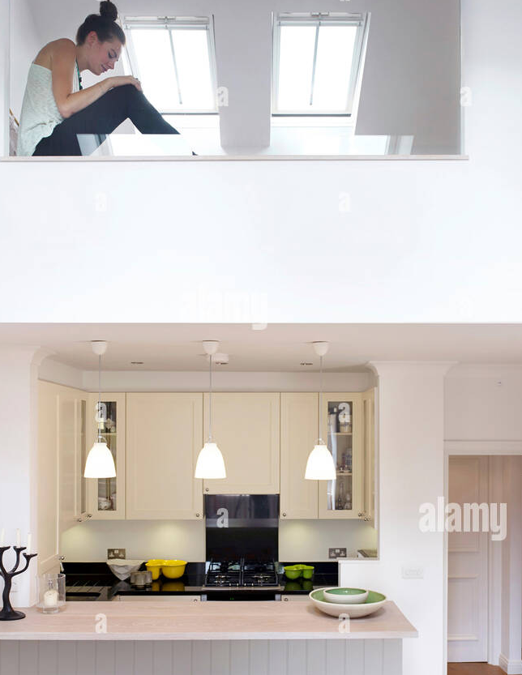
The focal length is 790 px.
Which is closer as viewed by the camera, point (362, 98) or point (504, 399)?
point (362, 98)

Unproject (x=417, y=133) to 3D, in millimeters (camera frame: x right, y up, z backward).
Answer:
(626, 818, -3220)

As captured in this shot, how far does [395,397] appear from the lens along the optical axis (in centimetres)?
519

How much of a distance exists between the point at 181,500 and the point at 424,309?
3499 mm

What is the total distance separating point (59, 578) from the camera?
170 inches

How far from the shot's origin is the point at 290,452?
6126 mm

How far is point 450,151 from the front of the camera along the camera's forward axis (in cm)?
320

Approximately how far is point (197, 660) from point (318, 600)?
27.4 inches

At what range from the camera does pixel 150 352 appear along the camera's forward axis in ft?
15.1

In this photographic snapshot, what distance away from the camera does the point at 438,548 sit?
16.8 ft

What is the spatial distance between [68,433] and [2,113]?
8.41 ft

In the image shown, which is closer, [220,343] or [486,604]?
[220,343]

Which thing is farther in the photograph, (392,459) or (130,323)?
(392,459)

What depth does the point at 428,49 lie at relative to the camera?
3.25m

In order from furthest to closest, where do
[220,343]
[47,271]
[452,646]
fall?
[452,646] → [220,343] → [47,271]

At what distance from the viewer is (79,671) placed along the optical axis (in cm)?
400

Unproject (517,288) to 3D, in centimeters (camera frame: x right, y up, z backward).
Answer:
(100, 19, -317)

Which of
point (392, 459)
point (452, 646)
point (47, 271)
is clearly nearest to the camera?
point (47, 271)

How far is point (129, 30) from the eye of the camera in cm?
321

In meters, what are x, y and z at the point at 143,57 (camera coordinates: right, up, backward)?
(-0.48, 1.14, -3.22)

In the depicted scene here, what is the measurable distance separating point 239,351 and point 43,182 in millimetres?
1651

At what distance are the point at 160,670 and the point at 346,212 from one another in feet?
8.29

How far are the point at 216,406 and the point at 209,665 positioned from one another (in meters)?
2.37
